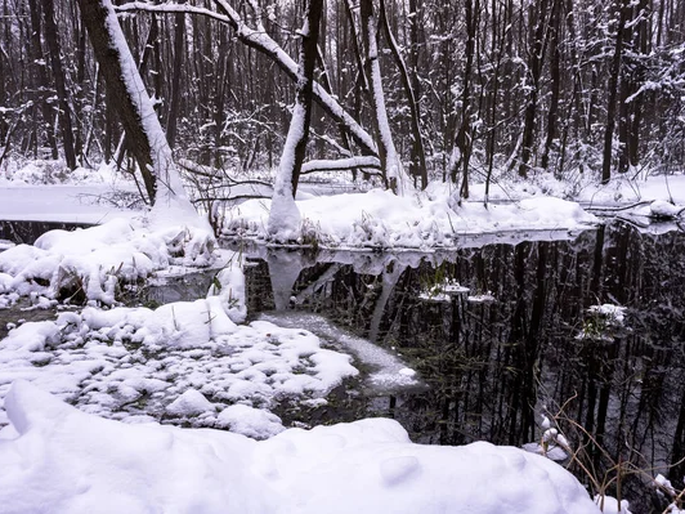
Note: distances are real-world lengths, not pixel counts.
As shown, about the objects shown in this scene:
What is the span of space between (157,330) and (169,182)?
3.87 metres

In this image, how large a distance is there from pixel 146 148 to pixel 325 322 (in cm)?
435

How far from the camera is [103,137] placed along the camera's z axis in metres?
28.7

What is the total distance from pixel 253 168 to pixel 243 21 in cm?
1435

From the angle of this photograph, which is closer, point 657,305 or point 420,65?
point 657,305

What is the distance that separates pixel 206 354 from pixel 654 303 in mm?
4875

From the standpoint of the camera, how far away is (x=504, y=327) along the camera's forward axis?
4753 mm

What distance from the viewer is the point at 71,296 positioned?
5038 mm

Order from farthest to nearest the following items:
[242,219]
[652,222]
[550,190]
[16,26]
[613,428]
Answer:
[16,26] → [550,190] → [652,222] → [242,219] → [613,428]

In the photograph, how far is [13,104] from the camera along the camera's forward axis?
27.1 meters

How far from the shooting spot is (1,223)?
10671mm

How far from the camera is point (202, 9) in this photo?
8494mm

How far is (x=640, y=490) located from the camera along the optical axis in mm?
2386

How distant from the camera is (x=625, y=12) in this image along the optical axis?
15657 mm

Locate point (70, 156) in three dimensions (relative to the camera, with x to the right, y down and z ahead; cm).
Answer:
(-1042, -385, 1926)

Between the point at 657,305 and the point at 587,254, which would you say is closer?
the point at 657,305

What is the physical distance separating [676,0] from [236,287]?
1304 inches

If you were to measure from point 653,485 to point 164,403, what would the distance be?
108 inches

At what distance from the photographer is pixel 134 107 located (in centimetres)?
731

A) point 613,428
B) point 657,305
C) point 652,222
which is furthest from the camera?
point 652,222

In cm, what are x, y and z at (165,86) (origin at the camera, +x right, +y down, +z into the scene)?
(-1090, -1048, 3082)

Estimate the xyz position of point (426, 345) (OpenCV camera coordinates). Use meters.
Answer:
(0.73, 0.77, 4.27)

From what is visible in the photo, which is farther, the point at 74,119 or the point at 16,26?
the point at 16,26
